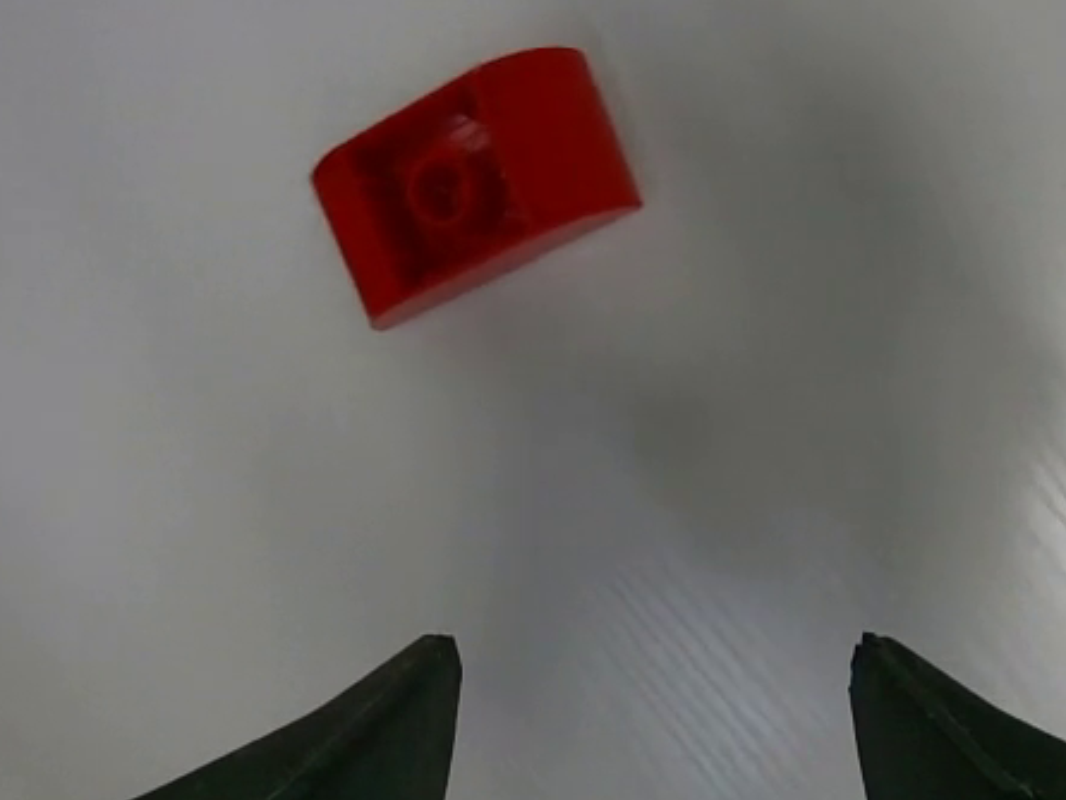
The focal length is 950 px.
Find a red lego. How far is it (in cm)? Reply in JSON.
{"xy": [501, 166], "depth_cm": 16.9}
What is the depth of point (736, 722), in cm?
20.5
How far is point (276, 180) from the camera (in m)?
0.204
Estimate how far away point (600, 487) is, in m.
0.201
